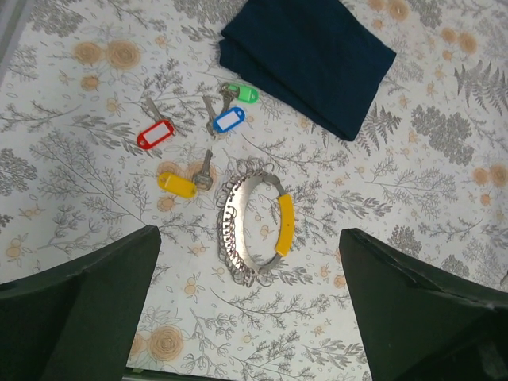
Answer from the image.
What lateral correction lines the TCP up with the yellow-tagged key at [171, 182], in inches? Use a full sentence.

The left/right displacement of the yellow-tagged key at [171, 182] relative to the tool tip is 3.9 inches to the left.

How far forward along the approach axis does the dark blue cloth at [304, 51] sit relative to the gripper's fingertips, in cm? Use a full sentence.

Along the tool axis, the dark blue cloth at [304, 51] sits beyond the tool tip by 33.8 centimeters.

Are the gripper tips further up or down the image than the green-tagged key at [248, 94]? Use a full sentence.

In the image, the gripper tips appear further down.

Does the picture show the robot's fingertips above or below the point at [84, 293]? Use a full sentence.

In the picture, the robot's fingertips are above the point at [84, 293].

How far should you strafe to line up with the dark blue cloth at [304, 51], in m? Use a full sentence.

Seen from the wrist camera, the dark blue cloth at [304, 51] is offset from the fingertips by 0.071 meters to the right.

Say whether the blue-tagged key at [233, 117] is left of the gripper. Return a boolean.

true

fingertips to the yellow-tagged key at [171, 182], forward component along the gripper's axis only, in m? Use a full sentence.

Counting only the direction the gripper points, the yellow-tagged key at [171, 182] is ahead of the jaw tips by 0.171 meters.

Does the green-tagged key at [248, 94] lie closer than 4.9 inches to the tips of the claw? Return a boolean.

false

